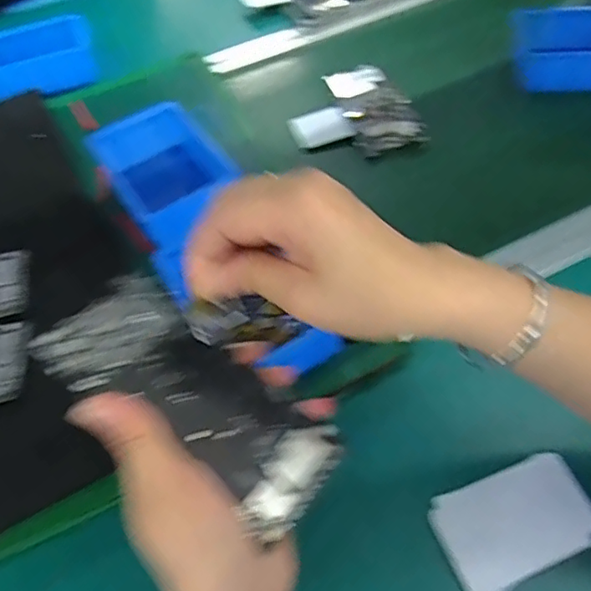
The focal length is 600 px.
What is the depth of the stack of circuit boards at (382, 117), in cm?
71.2
